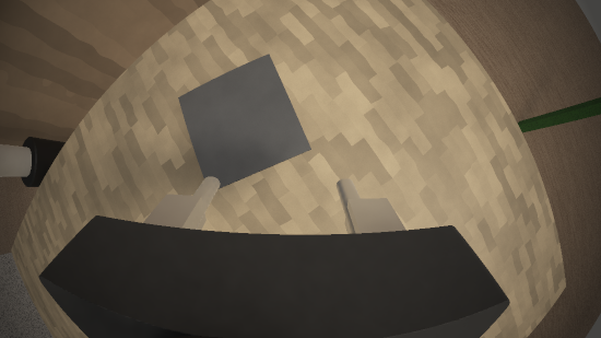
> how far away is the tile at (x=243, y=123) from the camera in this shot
22.9 cm
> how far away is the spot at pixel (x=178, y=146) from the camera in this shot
23.6 cm
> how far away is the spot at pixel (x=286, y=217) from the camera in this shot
23.1 cm
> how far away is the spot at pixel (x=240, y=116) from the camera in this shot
22.9 cm
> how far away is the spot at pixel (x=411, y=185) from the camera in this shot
22.8 cm
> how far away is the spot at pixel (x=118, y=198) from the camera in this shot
23.7 cm
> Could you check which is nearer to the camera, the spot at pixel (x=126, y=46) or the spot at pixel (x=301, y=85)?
the spot at pixel (x=301, y=85)
